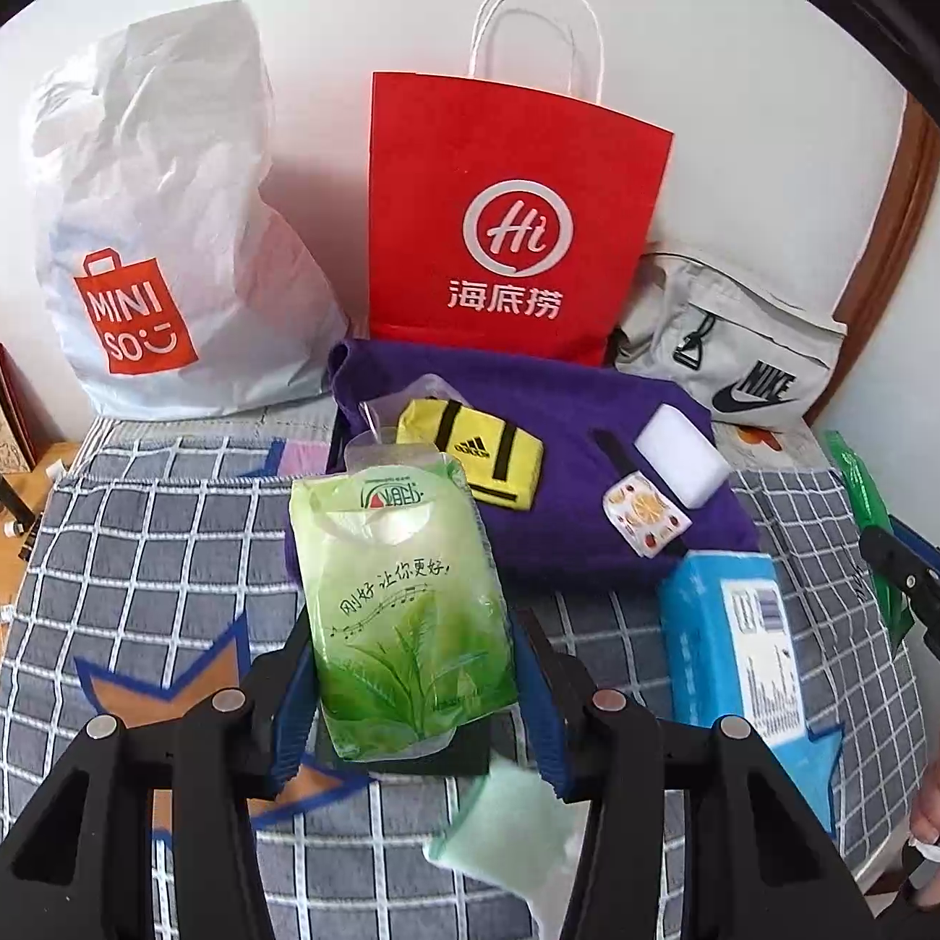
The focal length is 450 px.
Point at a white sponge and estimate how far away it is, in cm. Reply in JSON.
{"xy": [675, 448], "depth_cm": 32.8}
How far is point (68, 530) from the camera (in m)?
0.269
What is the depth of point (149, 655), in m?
0.234
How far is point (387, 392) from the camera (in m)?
0.376
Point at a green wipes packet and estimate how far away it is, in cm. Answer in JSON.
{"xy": [402, 588], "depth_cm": 10.6}
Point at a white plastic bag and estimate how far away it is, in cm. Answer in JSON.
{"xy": [189, 305], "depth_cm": 23.6}
